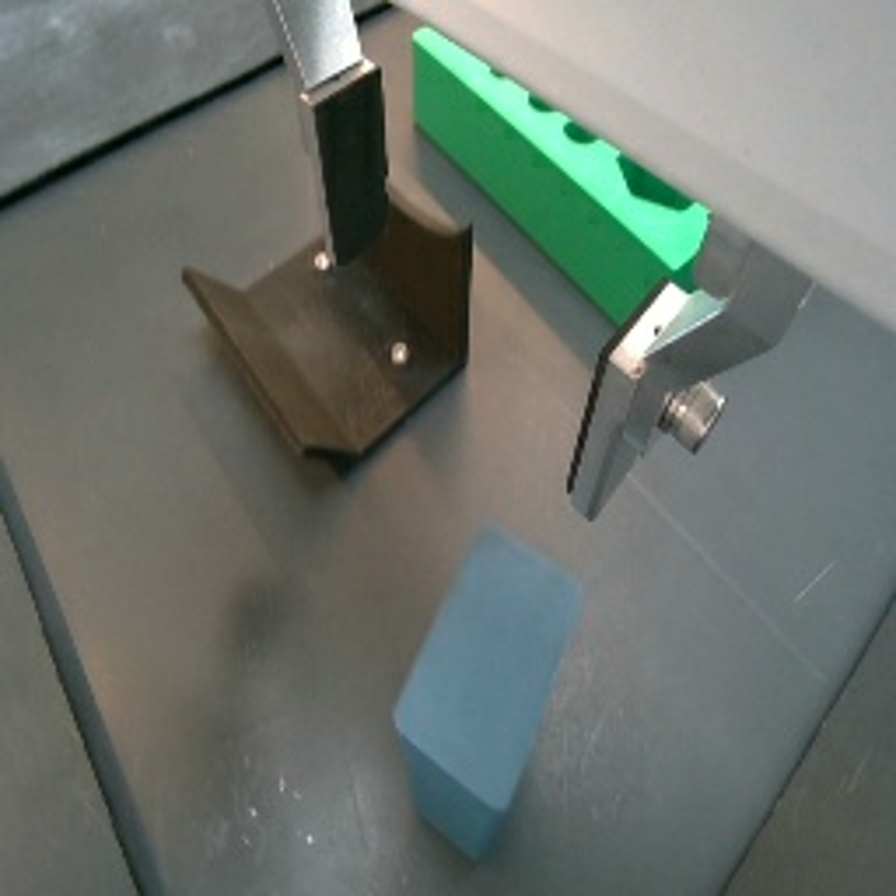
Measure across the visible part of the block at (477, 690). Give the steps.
Physical span ≈ 3.2 cm
Edges: (414, 668), (539, 713)
Apparent span = √((539 - 414)² + (713 - 668)²) = 133 px
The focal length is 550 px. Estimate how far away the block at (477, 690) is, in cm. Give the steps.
Depth = focal length × physical span / apparent span = 550 × 3.2 / 133 = 13.2 cm
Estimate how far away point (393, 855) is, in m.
0.209
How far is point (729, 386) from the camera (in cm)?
30.5
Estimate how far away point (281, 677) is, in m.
0.238
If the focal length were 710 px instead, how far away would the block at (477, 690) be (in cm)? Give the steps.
Depth = focal length × physical span / apparent span = 710 × 3.2 / 133 = 17.1 cm
